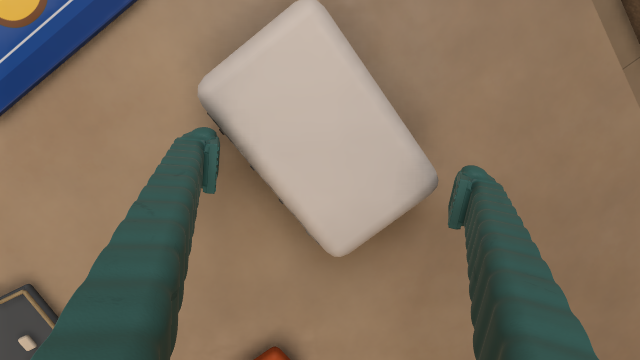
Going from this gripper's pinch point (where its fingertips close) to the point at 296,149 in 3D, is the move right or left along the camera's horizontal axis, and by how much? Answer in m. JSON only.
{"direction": "left", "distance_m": 0.031}

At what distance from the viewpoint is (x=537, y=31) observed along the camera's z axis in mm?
351

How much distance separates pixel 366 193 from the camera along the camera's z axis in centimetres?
29.5

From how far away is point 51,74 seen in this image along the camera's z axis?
326 millimetres

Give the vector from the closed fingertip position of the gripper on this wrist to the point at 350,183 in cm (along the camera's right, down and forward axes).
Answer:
(1.2, 0.8, -1.1)

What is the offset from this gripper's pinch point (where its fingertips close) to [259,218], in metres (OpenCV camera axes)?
(-0.076, 0.046, 0.075)

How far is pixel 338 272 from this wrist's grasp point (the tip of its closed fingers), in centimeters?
14.7

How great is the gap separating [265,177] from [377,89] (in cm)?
11.2

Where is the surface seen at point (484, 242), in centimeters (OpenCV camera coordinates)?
(7.2, 2.7, 15.9)

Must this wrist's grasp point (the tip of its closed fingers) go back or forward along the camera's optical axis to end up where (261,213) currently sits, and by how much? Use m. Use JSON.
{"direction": "forward", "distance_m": 0.074}

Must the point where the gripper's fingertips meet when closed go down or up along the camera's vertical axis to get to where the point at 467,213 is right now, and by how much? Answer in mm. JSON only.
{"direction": "down", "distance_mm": 29}

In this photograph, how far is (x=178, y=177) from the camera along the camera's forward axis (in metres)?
0.18

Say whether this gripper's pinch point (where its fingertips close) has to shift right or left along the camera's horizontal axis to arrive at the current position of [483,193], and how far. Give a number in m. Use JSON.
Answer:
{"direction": "right", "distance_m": 0.093}

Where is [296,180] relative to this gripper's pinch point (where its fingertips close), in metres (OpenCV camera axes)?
(-0.031, 0.006, -0.015)

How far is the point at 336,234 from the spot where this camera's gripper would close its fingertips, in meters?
0.05

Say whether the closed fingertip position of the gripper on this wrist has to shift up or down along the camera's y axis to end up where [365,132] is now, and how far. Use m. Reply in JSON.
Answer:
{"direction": "up", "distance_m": 0.032}

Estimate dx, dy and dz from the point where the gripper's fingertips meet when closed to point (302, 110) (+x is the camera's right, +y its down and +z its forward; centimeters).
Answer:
(-2.6, -4.7, -2.9)

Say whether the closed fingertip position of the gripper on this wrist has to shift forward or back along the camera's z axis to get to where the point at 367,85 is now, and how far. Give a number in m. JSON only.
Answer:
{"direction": "back", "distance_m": 0.028}

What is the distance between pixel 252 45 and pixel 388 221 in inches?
6.93

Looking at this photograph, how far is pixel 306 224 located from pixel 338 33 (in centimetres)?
15.2
